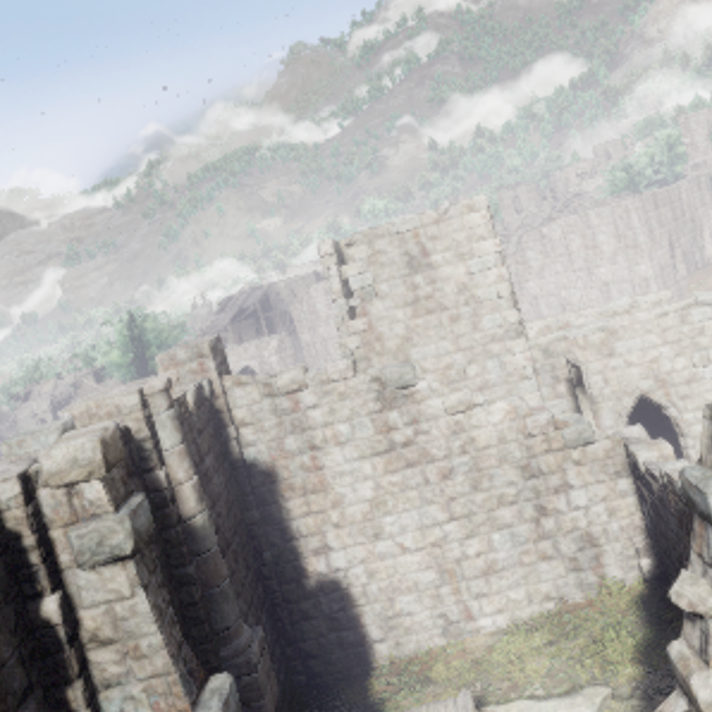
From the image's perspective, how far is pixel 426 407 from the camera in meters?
17.7

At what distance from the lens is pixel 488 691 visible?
52.9 ft

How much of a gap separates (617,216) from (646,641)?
116 ft

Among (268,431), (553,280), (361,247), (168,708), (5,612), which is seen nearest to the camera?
(5,612)

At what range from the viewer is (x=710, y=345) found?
72.6 ft

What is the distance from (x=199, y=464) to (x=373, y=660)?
6.76m

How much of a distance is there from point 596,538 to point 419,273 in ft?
28.1

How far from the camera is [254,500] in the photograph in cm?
1794

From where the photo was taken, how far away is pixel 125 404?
41.4 ft

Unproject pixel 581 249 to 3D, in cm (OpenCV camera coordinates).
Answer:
(1447, -694, 4869)

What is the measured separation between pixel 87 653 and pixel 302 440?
9318 mm

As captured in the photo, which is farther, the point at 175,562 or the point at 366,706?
the point at 366,706

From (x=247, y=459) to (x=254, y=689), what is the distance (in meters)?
5.78

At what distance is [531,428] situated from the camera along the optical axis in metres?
17.7

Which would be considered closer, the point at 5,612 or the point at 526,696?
the point at 5,612

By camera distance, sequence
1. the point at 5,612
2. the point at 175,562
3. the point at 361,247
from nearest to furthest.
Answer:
the point at 5,612, the point at 175,562, the point at 361,247

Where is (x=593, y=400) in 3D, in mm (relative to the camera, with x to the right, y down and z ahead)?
(7074, 1237, 23012)

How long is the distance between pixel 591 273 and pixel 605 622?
36.0 m

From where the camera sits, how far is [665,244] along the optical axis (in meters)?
49.1

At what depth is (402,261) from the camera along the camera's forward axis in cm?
2213

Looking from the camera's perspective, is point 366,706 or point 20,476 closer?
point 20,476

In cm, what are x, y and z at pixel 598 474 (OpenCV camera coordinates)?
(555, 264, 1783)

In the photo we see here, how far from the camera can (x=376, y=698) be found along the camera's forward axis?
57.1 ft
